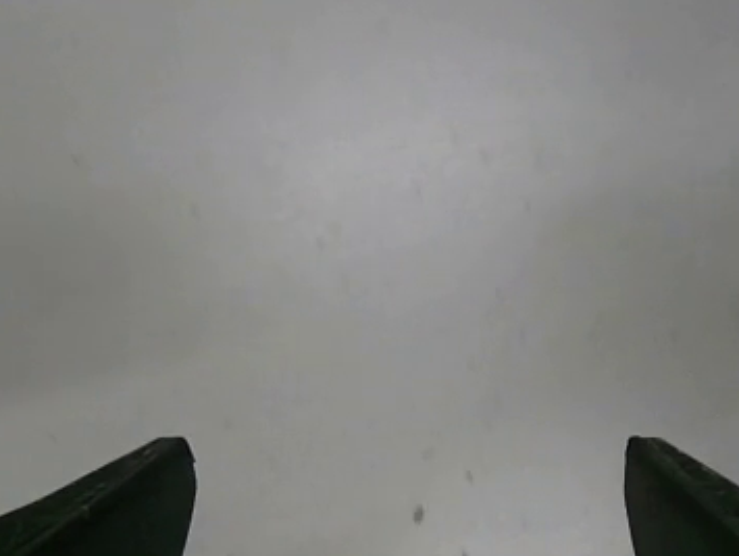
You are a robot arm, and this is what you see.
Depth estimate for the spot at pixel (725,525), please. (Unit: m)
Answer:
approx. 0.092 meters
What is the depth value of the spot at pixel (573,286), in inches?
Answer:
approx. 12.7 inches
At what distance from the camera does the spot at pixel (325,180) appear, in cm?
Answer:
approx. 30.6 centimeters
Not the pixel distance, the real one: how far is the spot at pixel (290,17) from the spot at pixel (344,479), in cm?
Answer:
approx. 16.9 centimeters
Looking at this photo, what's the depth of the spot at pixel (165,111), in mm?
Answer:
approx. 297 millimeters
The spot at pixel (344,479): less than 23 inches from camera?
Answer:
yes
